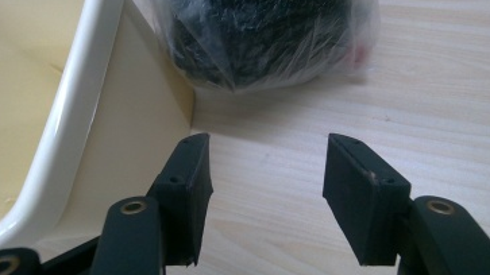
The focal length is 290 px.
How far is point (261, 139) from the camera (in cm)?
25.4
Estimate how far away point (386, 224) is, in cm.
7.2
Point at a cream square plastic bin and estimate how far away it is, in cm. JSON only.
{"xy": [72, 130], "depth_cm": 12.8}
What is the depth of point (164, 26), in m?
0.180
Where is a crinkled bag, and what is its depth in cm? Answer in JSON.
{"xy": [257, 31], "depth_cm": 17.3}
